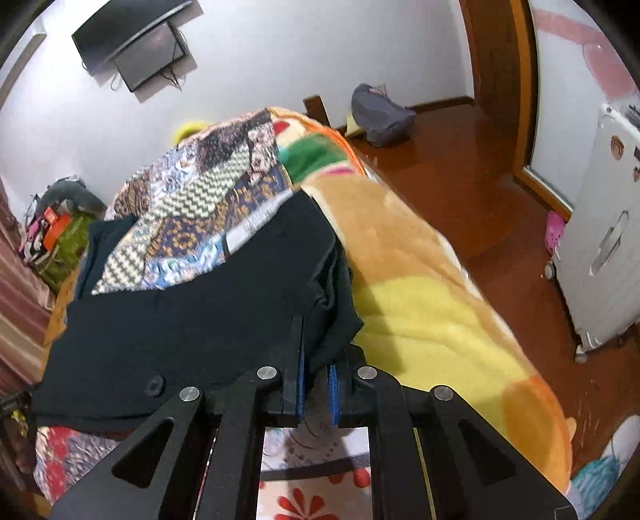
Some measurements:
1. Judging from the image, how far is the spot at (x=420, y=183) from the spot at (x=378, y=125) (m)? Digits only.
0.46
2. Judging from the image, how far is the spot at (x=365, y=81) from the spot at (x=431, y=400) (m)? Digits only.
1.79
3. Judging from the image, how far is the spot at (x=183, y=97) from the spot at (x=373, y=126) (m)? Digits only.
1.15
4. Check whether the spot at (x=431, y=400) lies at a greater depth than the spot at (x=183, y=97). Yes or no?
No.
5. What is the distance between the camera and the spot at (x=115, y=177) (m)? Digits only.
1.24
